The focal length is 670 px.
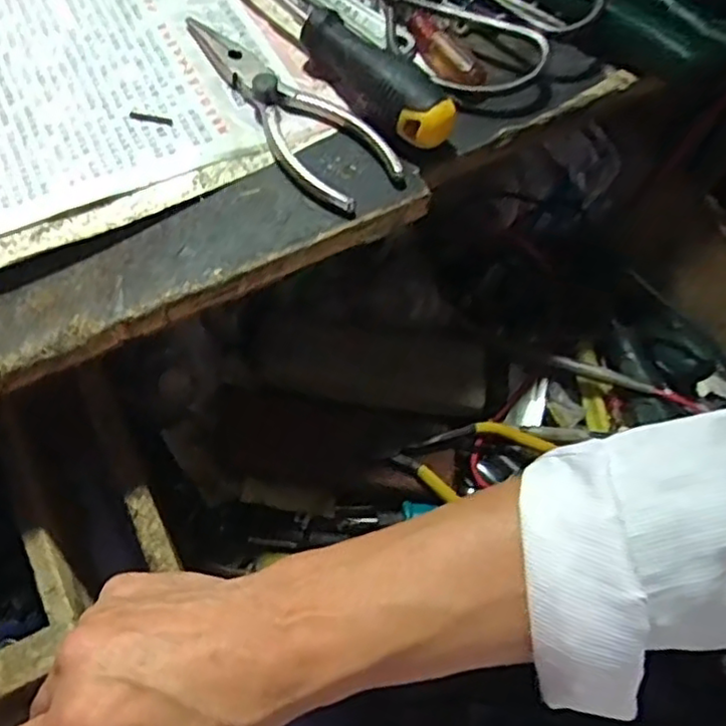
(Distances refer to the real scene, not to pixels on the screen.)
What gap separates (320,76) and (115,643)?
0.978 feet

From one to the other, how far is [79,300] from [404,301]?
0.261 m

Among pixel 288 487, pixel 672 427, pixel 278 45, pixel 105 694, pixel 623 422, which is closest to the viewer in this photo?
pixel 105 694

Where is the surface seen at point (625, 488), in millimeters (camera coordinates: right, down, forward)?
(102, 52, 295)

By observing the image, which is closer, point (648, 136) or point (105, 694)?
point (105, 694)

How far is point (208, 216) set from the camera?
12.31 inches

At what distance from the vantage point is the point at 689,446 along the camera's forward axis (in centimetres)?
30.0

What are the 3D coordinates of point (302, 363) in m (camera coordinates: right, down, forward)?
(-0.042, 0.000, 0.439)

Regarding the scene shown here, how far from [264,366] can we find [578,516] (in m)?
0.218

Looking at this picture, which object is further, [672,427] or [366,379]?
[366,379]

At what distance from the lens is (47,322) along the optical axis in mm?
273

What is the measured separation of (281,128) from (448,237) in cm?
18.9

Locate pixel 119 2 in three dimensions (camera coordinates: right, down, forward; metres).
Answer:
(-0.140, -0.206, 0.372)

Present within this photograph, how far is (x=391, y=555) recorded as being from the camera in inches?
11.37

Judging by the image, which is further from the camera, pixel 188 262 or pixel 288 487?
pixel 288 487

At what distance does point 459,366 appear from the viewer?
1.583 ft

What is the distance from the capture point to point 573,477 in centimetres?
29.9

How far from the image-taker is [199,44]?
1.192 ft

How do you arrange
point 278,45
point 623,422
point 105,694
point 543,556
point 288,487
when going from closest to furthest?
point 105,694, point 543,556, point 278,45, point 288,487, point 623,422

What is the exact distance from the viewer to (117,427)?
1.313 feet

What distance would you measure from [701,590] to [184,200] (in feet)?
0.891

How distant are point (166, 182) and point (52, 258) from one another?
0.066m

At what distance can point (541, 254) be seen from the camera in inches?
19.96
